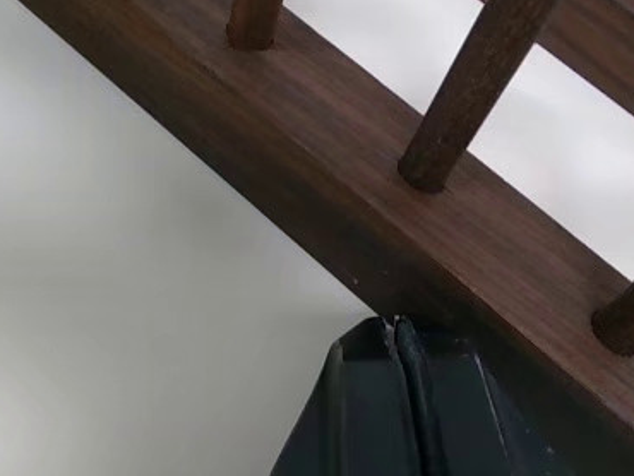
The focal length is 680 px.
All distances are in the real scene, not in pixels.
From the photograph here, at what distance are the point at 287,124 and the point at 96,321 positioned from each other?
0.131 feet

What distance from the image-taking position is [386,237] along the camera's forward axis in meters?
0.097

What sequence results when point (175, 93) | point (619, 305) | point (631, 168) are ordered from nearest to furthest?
point (619, 305) < point (175, 93) < point (631, 168)

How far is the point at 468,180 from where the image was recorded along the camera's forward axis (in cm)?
9.8

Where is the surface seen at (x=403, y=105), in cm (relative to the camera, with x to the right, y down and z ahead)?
(1.4, -2.1, 10.9)

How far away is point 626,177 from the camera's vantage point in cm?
16.5

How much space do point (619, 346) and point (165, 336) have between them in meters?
0.063

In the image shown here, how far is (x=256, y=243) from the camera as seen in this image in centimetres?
11.3

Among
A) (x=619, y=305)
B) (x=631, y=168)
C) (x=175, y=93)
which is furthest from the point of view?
(x=631, y=168)

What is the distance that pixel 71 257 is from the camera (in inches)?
4.06

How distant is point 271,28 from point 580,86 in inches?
4.22

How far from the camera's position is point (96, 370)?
0.094 m

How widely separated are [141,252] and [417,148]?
4.5cm

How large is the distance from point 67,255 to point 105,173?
0.017 m

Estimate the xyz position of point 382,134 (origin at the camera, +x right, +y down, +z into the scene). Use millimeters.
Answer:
(10, -16, 104)

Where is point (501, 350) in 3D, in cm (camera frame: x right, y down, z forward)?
(2.4, 1.5, 8.9)

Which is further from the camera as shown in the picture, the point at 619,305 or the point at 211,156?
the point at 211,156

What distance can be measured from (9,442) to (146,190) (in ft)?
0.149

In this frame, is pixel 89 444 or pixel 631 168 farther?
pixel 631 168

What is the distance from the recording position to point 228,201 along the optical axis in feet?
0.382

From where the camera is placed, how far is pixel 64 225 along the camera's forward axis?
0.106 m

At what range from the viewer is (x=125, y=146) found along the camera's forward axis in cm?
11.8
